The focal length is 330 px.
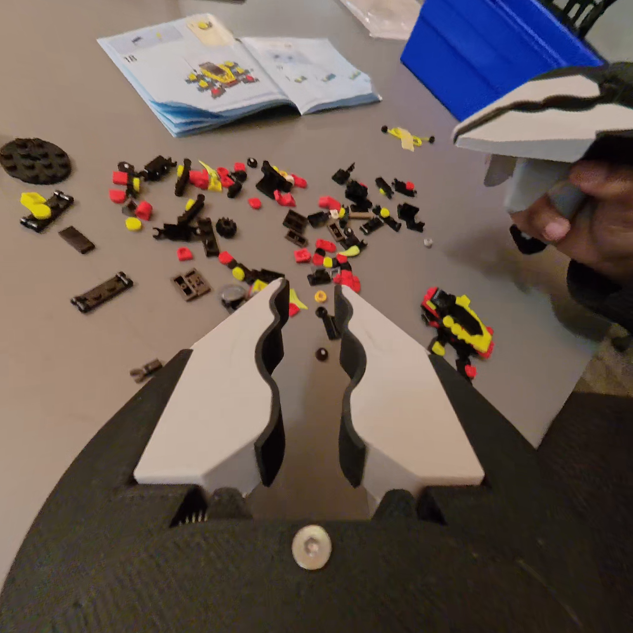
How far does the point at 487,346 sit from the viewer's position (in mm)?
243

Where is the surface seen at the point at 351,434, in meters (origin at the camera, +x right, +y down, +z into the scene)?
(0.008, 0.027, 0.076)

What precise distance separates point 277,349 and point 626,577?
227 mm

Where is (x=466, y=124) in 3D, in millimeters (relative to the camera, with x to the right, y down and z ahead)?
(80, -101, 178)

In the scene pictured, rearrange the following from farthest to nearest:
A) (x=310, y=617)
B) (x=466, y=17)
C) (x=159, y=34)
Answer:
(x=466, y=17), (x=159, y=34), (x=310, y=617)

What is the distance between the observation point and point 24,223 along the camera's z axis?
173 millimetres

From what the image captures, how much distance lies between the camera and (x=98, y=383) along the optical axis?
0.16m

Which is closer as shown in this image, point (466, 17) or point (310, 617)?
point (310, 617)

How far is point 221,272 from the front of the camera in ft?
0.69

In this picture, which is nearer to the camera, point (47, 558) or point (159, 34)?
point (47, 558)

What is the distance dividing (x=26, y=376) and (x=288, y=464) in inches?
5.00

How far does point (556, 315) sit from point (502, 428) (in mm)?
330

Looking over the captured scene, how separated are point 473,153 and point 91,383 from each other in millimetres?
469

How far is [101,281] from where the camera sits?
0.18 meters

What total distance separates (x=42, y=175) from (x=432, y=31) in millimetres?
465

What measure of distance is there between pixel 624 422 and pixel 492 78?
0.39 metres

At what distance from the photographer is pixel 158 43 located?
26.4 centimetres

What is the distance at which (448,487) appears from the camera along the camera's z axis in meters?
0.06

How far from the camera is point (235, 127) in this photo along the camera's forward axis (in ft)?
0.90

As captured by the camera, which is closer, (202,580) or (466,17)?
(202,580)

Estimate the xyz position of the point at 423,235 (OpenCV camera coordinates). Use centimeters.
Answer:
(10.0, -7.4, 30.8)

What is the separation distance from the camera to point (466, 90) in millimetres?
423

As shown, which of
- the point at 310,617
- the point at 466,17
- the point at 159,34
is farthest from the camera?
the point at 466,17
